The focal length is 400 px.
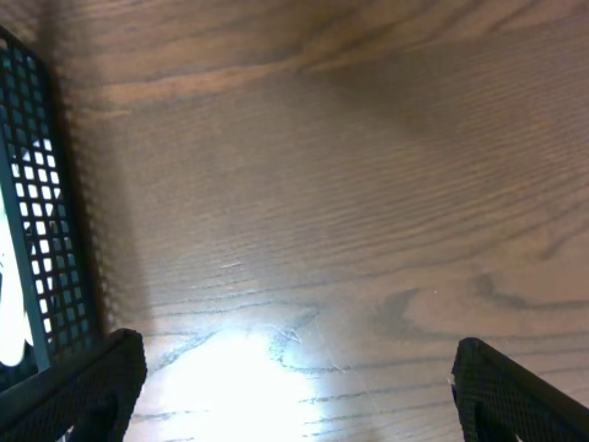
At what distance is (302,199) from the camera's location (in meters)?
0.31

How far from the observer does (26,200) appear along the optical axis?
0.24 m

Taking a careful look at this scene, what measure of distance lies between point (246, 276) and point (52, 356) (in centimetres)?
13.5

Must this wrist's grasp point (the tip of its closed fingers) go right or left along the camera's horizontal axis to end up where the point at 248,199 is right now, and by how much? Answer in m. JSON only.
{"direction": "left", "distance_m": 0.036}

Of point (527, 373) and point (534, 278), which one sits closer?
point (527, 373)

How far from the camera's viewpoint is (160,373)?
0.31 m

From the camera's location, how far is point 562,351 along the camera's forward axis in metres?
0.30

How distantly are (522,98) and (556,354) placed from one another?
198 millimetres

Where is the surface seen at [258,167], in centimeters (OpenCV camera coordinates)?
(-2.8, -4.1, 30.7)

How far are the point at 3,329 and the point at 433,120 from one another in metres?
0.36

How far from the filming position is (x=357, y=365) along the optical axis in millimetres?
309

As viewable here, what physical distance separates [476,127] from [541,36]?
0.09 metres

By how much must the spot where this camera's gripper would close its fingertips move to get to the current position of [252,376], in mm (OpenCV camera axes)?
(-33, 87, 216)

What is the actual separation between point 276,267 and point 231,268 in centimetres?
3.5

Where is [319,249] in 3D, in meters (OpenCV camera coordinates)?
(0.019, 0.022, 0.308)

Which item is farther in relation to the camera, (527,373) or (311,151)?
(311,151)

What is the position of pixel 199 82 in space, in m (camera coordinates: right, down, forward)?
(-0.074, -0.107, 0.307)

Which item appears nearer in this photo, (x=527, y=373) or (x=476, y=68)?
(x=527, y=373)

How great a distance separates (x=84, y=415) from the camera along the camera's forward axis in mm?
71

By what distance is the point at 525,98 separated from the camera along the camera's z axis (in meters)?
0.30

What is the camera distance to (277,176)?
307 mm

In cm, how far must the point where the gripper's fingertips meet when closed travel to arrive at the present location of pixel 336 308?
21.8

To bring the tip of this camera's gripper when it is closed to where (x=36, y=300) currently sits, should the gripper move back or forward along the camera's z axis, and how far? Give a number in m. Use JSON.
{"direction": "forward", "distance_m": 0.134}

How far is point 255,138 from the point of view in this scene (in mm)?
307

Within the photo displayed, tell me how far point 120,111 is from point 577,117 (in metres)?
0.35
